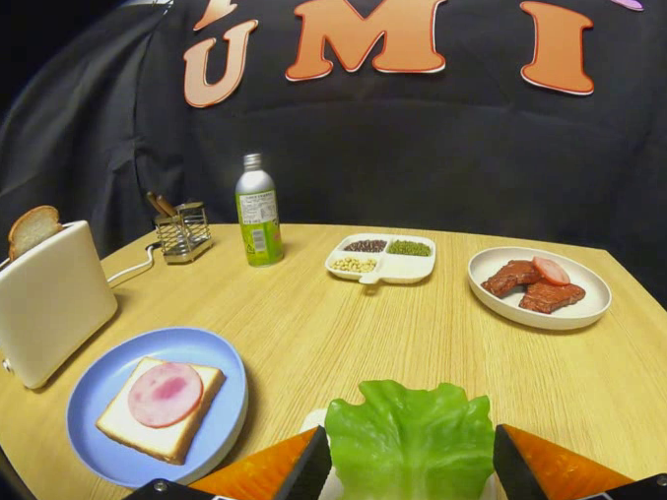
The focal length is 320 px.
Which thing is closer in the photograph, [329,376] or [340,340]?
[329,376]

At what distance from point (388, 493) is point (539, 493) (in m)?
0.12

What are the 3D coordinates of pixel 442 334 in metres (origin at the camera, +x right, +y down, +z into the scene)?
(0.119, 0.105, 0.328)

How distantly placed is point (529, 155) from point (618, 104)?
0.28 meters

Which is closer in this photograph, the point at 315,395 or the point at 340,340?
the point at 315,395

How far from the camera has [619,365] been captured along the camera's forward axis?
0.22 metres

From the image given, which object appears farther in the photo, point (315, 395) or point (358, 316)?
point (358, 316)

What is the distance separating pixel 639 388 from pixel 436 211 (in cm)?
59.3

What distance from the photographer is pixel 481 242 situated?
1.966 ft

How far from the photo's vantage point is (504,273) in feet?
1.34

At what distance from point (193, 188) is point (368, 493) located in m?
1.09

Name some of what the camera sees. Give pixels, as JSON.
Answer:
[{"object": "greens", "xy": [411, 464]}]

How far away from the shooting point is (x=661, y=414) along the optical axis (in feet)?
0.45

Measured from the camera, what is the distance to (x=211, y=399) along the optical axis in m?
0.25

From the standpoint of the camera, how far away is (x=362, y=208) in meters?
0.78

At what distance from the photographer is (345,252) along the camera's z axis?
1.742 ft

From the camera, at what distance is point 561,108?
503 millimetres

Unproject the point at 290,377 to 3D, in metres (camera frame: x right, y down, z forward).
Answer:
(-0.047, 0.135, 0.285)
